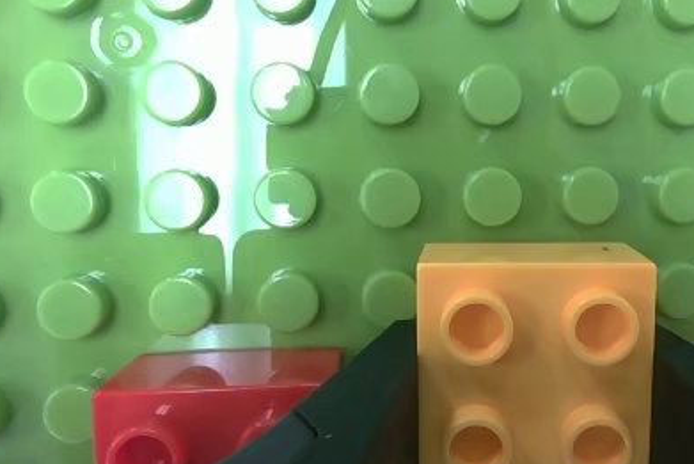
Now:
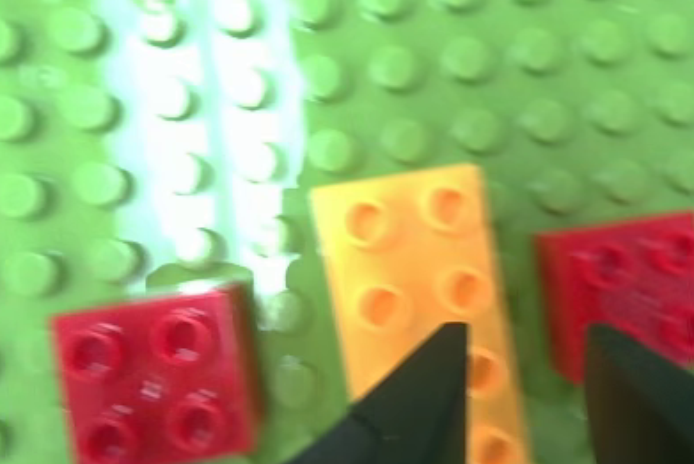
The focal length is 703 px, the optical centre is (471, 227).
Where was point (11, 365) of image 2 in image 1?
[30, 420]
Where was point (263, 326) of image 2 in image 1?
hidden
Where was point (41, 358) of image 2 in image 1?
[71, 418]
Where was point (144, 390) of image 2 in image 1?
out of view
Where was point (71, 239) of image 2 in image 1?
[128, 265]
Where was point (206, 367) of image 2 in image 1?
out of view
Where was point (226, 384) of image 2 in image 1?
out of view
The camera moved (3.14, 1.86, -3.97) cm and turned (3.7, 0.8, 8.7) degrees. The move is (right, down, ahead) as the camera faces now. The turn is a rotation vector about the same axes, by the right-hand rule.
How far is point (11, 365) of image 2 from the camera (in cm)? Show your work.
In image 1: (30, 420)
Lens distortion: small
Corrected for the turn = (30, 420) rotated by (-3.7, -0.8, -8.7) degrees = (45, 540)
Parallax in y = 540 - 365 = 175 px
Pixels from centre = 540 - 227 = 313 px
Depth = (focal length * move down - pixels from centre * move ahead) / parallax = (703 * 1.86 - 313 * (-3.97)) / 175 = (1307.58 - (-1242.61)) / 175 = 2550.19 / 175 = 14.6 cm
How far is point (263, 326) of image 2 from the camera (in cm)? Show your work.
In image 1: hidden, so can't triangulate
Depth ≈ 15.2 cm
